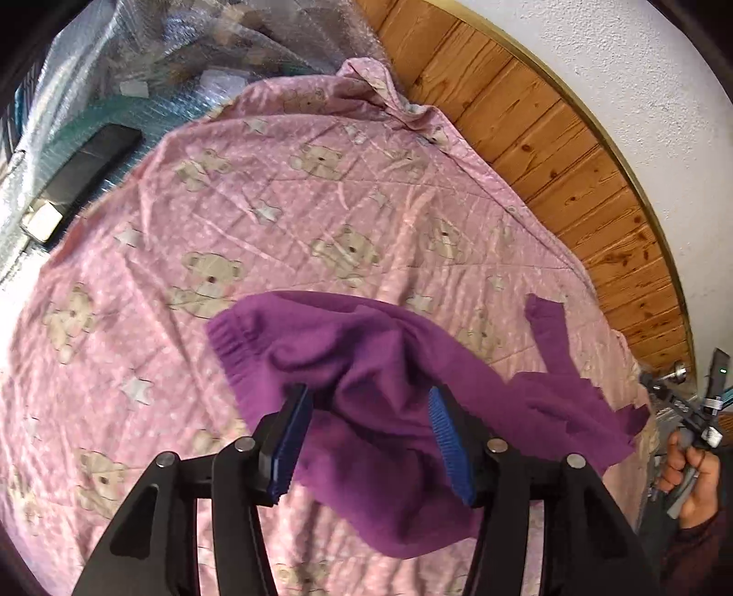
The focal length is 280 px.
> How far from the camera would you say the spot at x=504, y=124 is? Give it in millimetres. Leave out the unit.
316
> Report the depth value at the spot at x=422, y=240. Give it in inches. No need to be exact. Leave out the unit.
11
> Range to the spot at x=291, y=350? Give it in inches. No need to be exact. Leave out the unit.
7
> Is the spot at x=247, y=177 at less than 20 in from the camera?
yes
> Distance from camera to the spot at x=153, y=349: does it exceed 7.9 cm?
yes
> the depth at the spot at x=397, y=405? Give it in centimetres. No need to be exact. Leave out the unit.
17
